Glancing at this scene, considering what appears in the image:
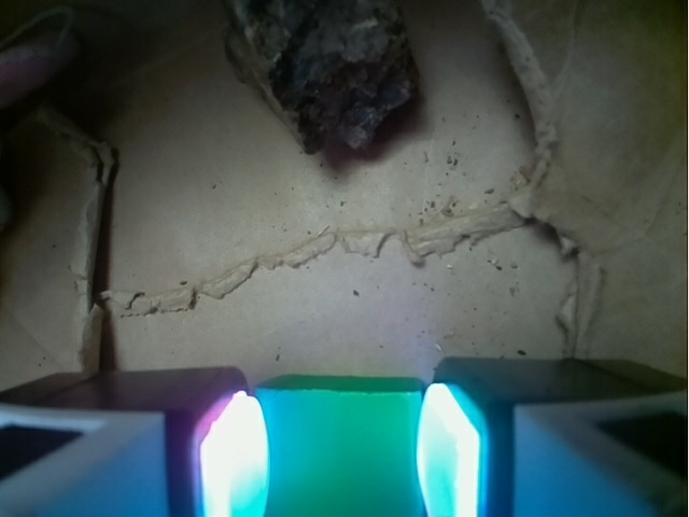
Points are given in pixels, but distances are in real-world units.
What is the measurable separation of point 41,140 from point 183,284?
2.72 inches

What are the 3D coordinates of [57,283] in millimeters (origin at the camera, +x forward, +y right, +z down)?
(89, -71, 6)

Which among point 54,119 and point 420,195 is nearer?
point 420,195

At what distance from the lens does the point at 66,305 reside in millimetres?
87

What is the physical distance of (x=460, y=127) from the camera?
66 mm

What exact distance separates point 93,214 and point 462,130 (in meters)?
0.089

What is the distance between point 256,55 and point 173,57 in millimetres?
49

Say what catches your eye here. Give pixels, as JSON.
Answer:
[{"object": "green block", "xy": [339, 415]}]

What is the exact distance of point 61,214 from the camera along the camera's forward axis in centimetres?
9.2

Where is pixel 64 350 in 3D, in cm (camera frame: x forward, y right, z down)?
(8.6, -6.7, 2.2)

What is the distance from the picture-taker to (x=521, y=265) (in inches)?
2.37

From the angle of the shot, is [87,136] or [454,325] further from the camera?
[87,136]

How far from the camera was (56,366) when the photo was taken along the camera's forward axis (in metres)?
0.087

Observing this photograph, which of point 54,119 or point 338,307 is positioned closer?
point 338,307

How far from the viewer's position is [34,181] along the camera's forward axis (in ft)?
0.318

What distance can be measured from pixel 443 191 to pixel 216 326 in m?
0.053

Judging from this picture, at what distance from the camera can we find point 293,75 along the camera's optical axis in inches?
2.12

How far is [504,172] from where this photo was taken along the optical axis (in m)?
0.063
